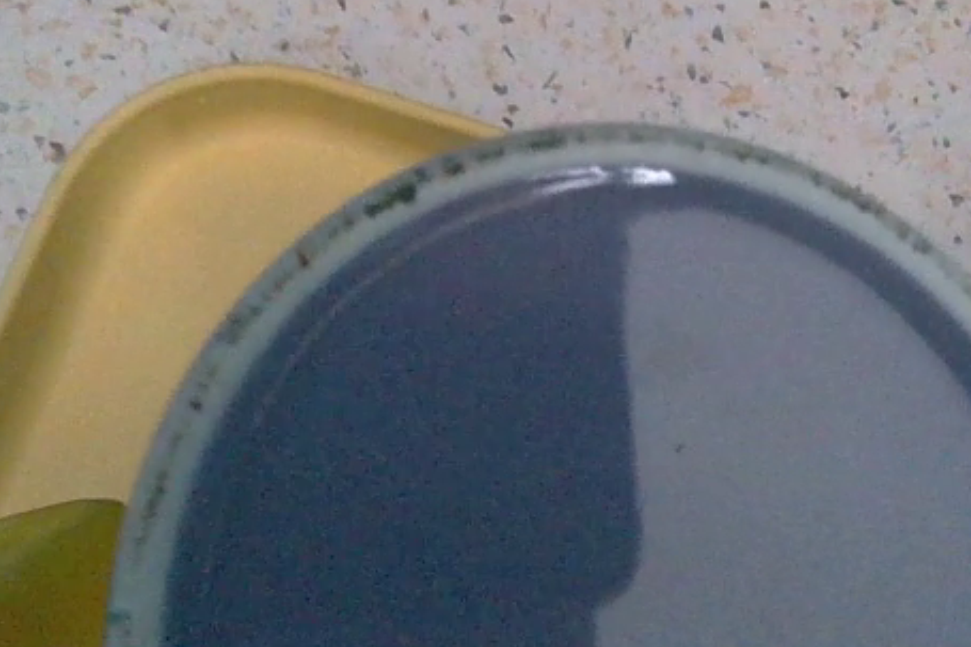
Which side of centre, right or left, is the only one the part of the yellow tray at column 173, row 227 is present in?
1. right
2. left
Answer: 2
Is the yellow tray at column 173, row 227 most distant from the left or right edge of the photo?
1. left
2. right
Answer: 2
